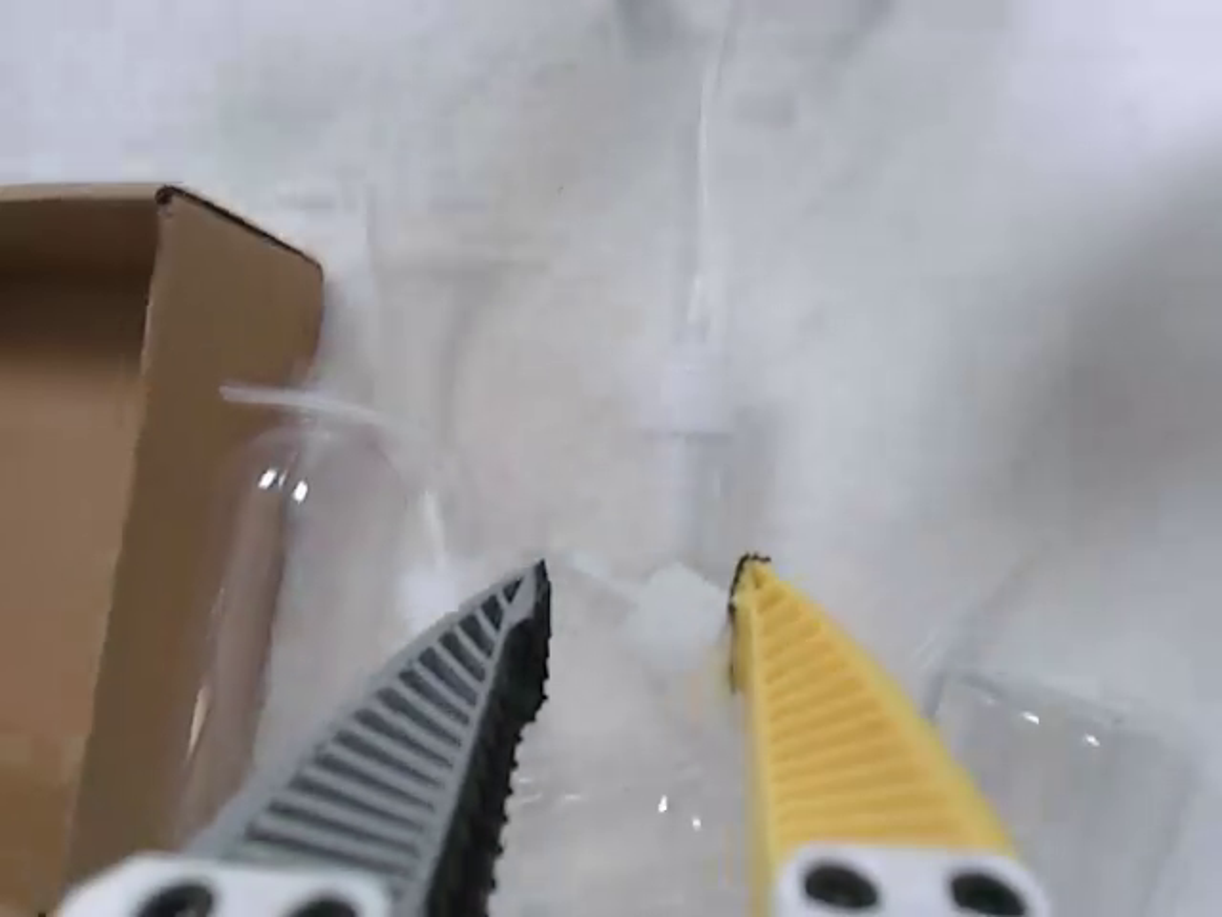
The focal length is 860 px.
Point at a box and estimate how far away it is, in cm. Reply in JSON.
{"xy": [193, 287], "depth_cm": 20.1}
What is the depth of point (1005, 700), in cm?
16.5
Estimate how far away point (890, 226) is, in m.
0.183
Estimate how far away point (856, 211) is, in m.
0.186
